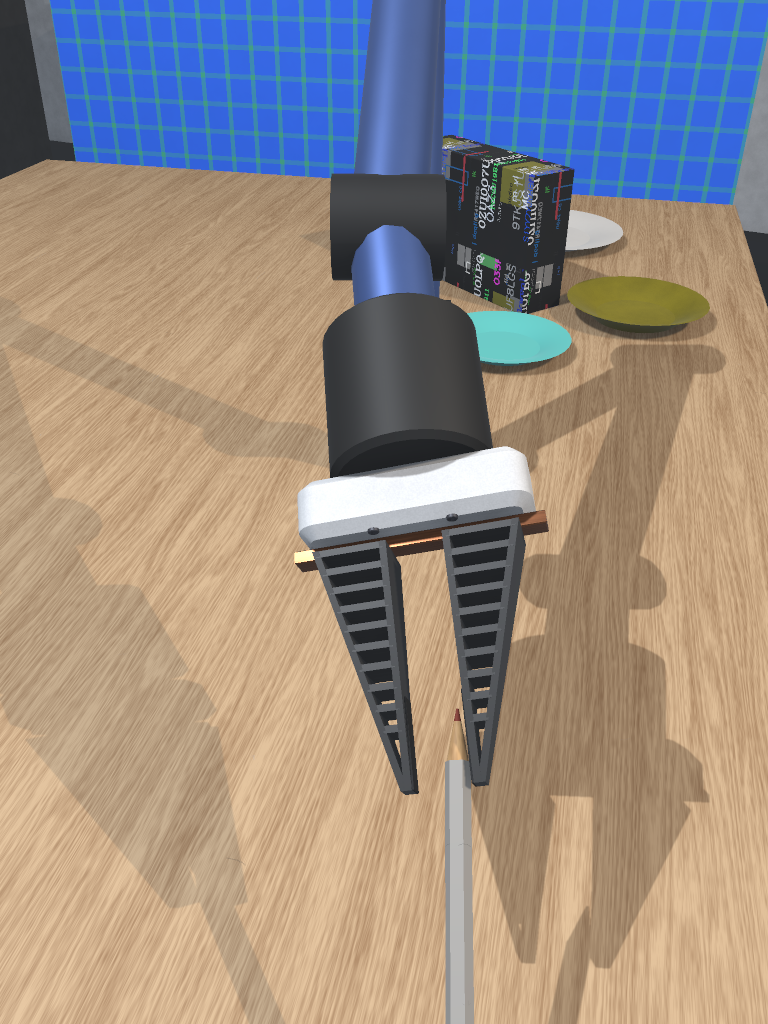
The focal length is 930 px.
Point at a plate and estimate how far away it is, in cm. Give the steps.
Location: (638, 303)
Edges: (568, 299), (708, 310)
Size in the image = √((708 - 568)² + (310 - 299)²) = 140 px
Physical size ≈ 15.2 cm
Distance = focal length · physical size / size in the image = 930 · 15.2 / 140 = 101.0 cm
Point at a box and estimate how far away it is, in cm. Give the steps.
Location: (505, 224)
Edges: (491, 301), (509, 151)
Size in the image = √((509 - 491)² + (301 - 151)²) = 151 px
Physical size ≈ 16.5 cm
Distance = focal length · physical size / size in the image = 930 · 16.5 / 151 = 101.6 cm
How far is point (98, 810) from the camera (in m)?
0.479
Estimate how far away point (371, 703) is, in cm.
37.2
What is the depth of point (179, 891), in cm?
44.0
